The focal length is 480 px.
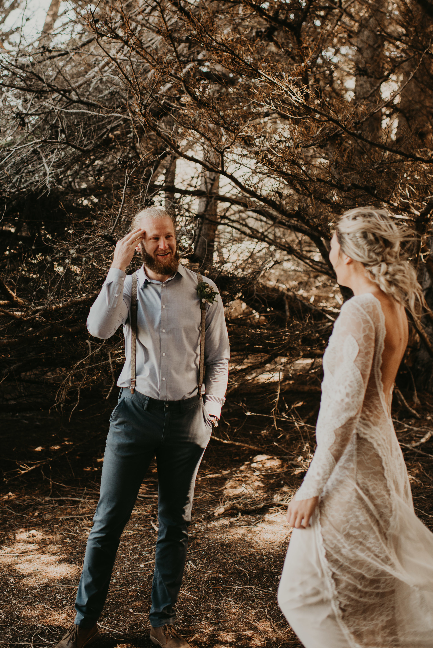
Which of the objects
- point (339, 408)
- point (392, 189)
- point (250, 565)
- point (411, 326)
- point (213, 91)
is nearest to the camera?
point (339, 408)

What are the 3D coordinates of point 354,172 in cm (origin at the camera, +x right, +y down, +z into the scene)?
(118, -129, 411)

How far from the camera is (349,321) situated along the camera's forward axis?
180 cm

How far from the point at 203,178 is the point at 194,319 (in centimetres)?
373

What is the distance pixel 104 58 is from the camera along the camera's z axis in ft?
14.5

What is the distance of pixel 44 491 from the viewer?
4.73 m

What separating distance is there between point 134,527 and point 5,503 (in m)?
1.34

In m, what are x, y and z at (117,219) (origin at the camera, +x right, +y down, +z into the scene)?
(-0.80, -0.84, 3.90)

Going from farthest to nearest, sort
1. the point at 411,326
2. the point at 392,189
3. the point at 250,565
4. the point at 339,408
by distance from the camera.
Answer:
1. the point at 411,326
2. the point at 392,189
3. the point at 250,565
4. the point at 339,408

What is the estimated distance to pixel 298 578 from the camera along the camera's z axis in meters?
1.77

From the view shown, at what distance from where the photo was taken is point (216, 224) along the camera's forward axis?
568 centimetres

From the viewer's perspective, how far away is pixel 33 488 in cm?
479

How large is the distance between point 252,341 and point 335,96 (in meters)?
2.88

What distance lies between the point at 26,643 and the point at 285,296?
4431 millimetres

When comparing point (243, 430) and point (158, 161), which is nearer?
point (158, 161)

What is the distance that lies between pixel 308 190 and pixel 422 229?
1146 mm

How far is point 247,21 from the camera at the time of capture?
5.21 meters

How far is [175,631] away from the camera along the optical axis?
8.27ft

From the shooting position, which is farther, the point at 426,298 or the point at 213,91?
the point at 426,298

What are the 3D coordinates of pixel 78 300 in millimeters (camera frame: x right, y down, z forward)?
(-1198, -207, 4199)

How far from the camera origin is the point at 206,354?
9.26 ft

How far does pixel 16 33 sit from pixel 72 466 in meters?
5.08

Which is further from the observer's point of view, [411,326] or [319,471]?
[411,326]
